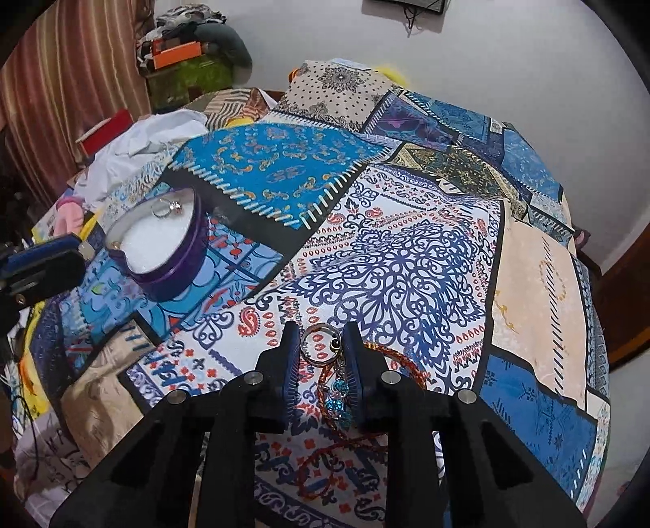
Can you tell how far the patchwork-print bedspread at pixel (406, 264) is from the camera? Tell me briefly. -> Somewhere near 15.3 centimeters.
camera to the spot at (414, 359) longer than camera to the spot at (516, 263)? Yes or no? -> no
